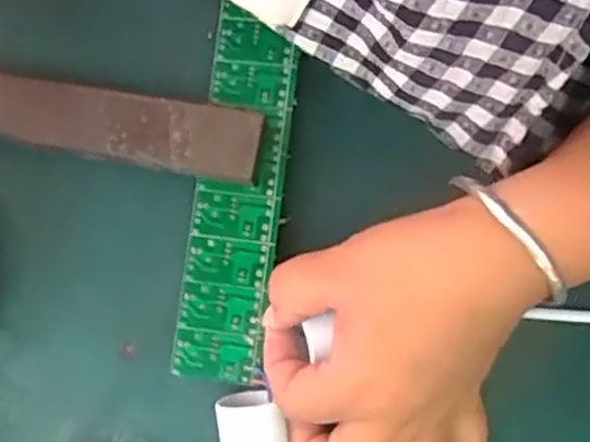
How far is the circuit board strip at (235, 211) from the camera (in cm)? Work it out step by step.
Opposite edges: (264, 24), (215, 378)
Real size ≈ 16.0 cm
Size in the image = sqrt((264 - 215)^2 + (378 - 24)^2) = 357 px
Focal length ≈ 750 px
Distance from the camera = focal length * real size / size in the image = 750 * 16.0 / 357 = 33.6 cm
